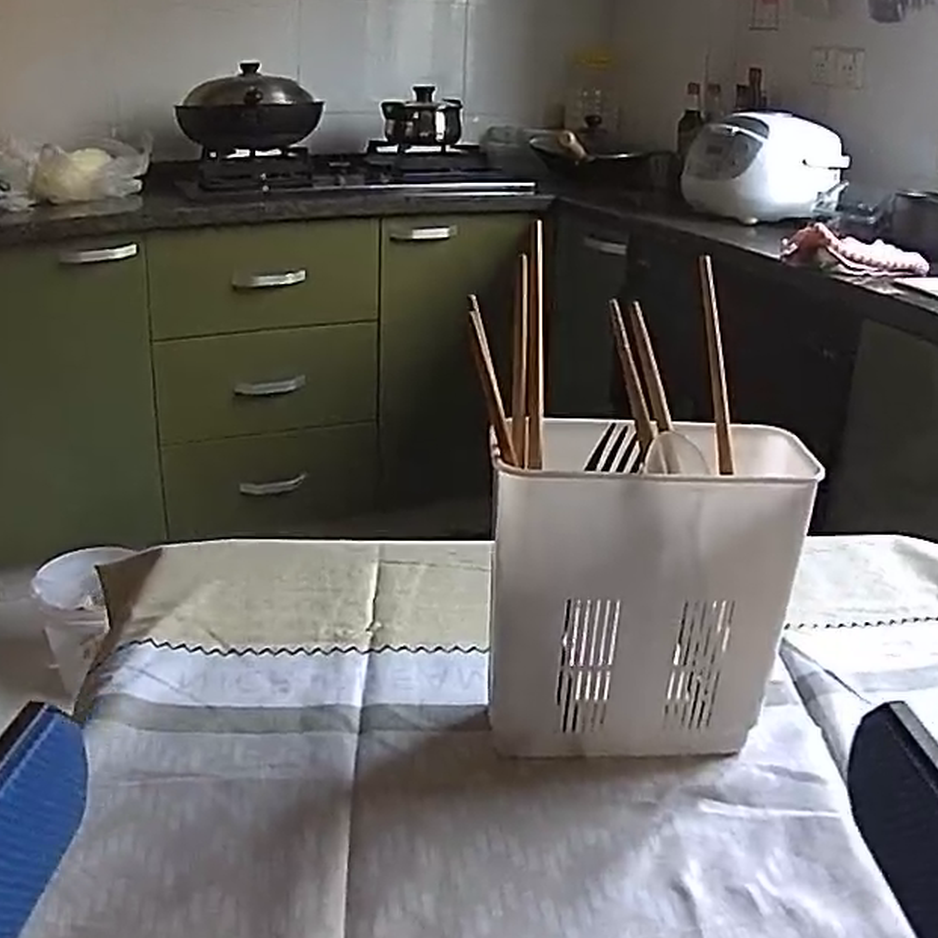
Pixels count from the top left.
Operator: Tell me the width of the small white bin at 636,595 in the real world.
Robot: Approx. 13.7 cm.
